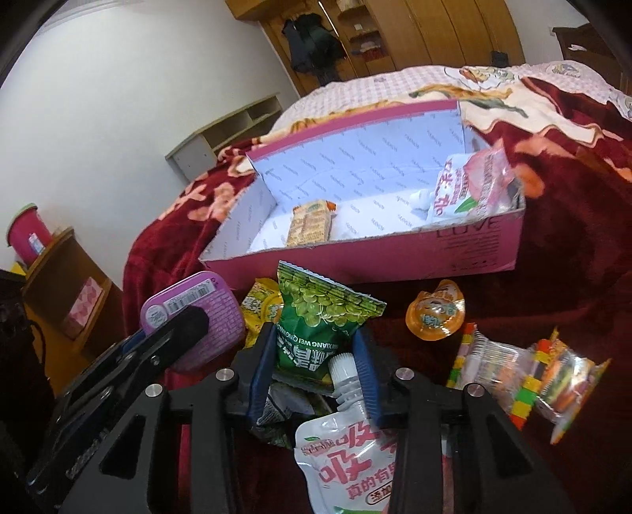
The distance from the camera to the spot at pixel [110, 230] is 1.012 meters.
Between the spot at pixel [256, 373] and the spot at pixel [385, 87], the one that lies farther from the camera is the spot at pixel [385, 87].
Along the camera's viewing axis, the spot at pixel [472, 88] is 0.489 meters out.
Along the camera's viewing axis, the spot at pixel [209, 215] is 0.416 meters out.
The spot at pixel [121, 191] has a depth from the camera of 1.062 meters.
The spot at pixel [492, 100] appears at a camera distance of 0.383 meters.
